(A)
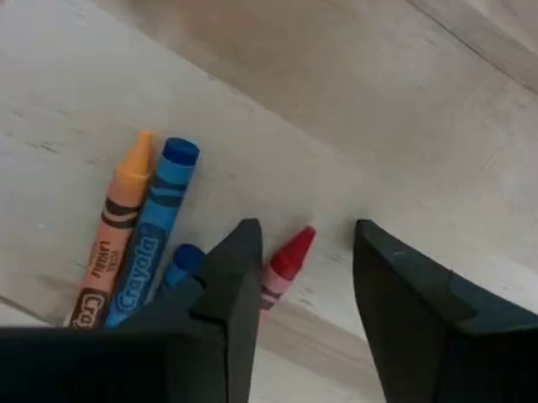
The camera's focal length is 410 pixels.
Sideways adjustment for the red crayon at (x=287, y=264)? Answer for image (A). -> 9mm left
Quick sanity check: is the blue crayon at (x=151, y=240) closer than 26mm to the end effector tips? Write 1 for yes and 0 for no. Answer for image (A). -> 0
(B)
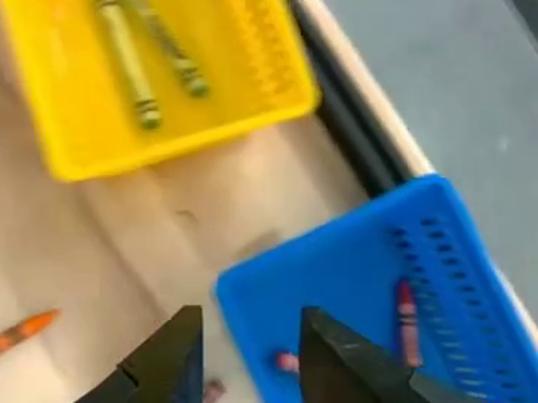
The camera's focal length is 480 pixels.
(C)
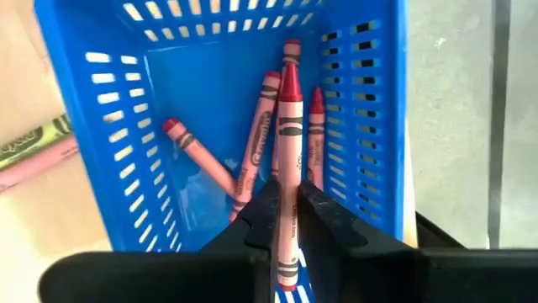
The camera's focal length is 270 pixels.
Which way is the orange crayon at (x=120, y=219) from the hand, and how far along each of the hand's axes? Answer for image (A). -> 52mm left / 8mm up / 0mm forward
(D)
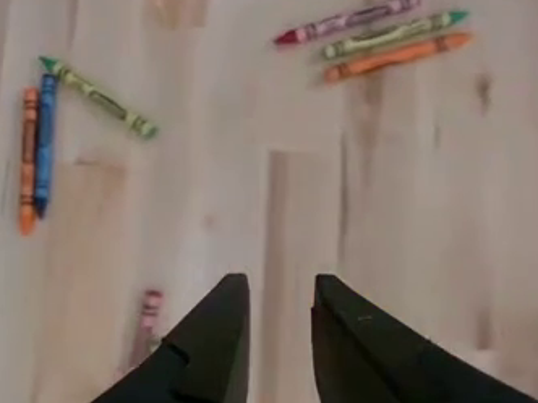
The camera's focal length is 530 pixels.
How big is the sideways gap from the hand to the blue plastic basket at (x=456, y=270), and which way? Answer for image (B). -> 97mm right
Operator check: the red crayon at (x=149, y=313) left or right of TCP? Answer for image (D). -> left
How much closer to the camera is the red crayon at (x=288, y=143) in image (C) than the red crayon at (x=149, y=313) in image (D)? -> 216mm
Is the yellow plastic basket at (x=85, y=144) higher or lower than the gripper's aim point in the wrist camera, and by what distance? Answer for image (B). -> 23mm up
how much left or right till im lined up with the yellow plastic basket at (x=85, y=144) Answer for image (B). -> 78mm left
